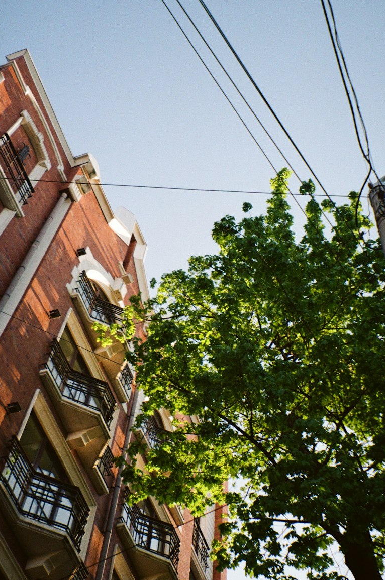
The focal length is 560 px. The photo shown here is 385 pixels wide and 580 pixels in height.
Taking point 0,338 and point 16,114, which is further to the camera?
point 16,114

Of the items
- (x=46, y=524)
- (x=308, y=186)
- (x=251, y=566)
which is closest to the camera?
(x=251, y=566)

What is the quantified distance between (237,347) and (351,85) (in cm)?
489

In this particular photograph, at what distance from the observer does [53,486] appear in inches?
498

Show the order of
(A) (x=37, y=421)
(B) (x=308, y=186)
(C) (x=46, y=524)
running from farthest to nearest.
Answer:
1. (B) (x=308, y=186)
2. (A) (x=37, y=421)
3. (C) (x=46, y=524)

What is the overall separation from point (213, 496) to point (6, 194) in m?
8.99

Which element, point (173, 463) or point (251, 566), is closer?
point (251, 566)

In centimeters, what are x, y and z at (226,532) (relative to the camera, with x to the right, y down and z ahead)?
(64, 460, 1067)

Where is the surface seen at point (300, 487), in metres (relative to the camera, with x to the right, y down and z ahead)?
(1.59, 2.91, 8.28)

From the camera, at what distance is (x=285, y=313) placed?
12.3 metres

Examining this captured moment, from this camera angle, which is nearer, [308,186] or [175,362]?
[175,362]

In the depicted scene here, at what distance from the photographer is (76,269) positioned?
17.0 m

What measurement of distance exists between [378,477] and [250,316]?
5.37 m

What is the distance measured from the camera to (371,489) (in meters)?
8.46

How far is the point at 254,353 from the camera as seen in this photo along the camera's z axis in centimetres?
1080

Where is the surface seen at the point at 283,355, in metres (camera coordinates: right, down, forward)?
(2.02, 1.46, 12.61)

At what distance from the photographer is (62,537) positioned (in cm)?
1089

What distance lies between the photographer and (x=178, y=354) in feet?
40.3

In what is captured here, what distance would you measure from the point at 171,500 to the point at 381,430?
14.4 ft

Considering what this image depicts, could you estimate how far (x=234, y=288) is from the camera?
1307 cm

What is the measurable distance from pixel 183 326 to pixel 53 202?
681 centimetres

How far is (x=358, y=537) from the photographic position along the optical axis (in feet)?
28.2

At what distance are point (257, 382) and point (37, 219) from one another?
29.4ft
